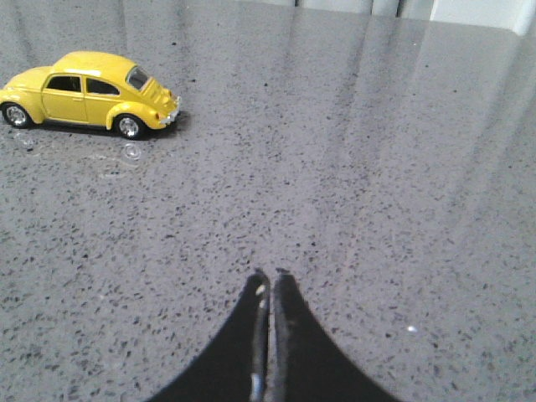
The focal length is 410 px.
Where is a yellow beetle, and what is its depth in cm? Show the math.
Position in the image: (92, 88)
Opposite edges: (87, 124), (94, 51)
Span in pixels = √((94 - 87)² + (124 - 51)²) = 73 px
Real span ≈ 4.7 cm
Distance = focal length · real span / span in pixels = 410 · 4.7 / 73 = 26.4 cm
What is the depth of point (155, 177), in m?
0.230
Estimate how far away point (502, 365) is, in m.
0.154
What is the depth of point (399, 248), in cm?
20.1
